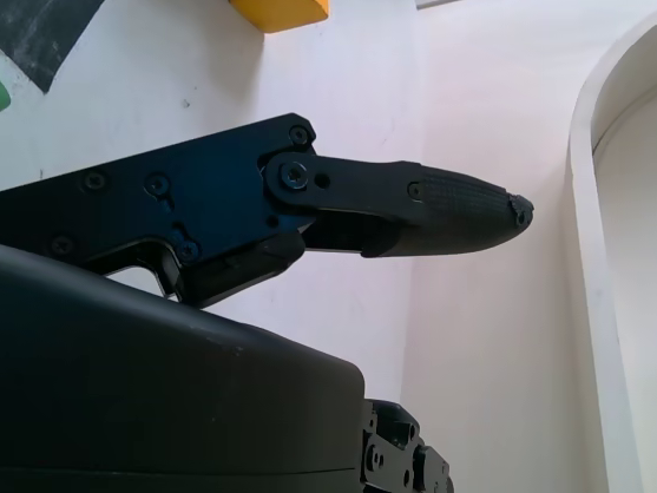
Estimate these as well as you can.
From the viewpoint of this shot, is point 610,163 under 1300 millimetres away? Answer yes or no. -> Yes.
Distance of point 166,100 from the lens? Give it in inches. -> Roughly 8.5 inches.
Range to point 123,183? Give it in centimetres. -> 7.9 centimetres or so.
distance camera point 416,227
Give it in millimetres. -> 95 millimetres or so.
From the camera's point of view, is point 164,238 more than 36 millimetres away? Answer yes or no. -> Yes.
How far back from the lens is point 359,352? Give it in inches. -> Roughly 17.8 inches from the viewpoint.
